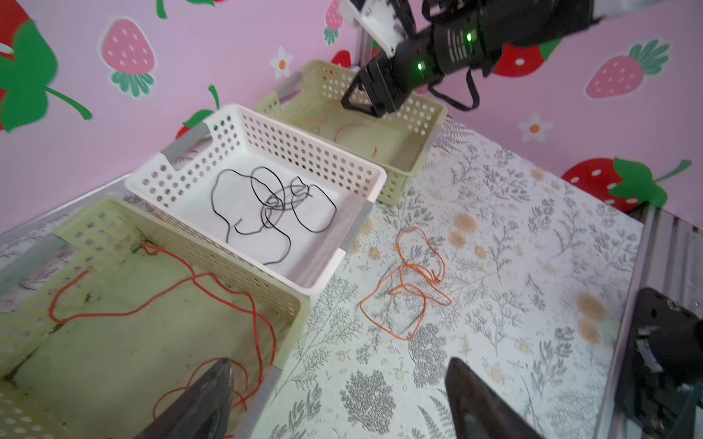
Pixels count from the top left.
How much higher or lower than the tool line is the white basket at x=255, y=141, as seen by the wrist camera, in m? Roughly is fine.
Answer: 0.02 m up
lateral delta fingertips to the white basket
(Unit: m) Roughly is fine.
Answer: 0.15 m to the left
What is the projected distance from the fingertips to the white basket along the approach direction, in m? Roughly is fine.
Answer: 0.41 m
